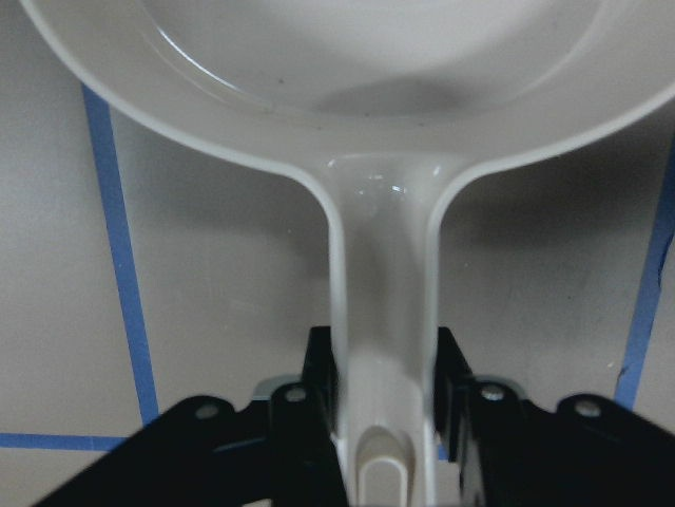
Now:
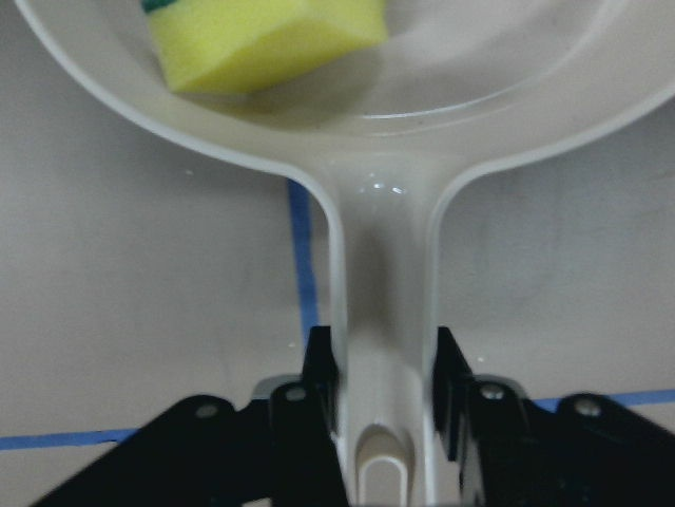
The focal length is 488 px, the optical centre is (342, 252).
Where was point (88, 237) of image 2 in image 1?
hidden
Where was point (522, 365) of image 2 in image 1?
out of view
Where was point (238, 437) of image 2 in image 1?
on the gripper
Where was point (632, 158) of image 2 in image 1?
out of view
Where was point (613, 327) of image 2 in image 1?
out of view
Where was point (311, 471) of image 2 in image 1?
on the gripper
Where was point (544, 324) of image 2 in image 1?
out of view
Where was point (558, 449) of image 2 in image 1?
on the gripper
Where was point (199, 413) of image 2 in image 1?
on the gripper
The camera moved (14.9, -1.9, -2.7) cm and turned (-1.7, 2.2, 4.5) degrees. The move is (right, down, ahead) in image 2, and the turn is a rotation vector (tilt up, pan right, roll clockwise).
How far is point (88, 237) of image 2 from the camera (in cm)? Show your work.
In image 1: hidden, so can't triangulate
Depth ≈ 23.6 cm
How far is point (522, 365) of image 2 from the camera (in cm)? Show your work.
In image 1: out of view, so can't triangulate
Depth ≈ 26.5 cm
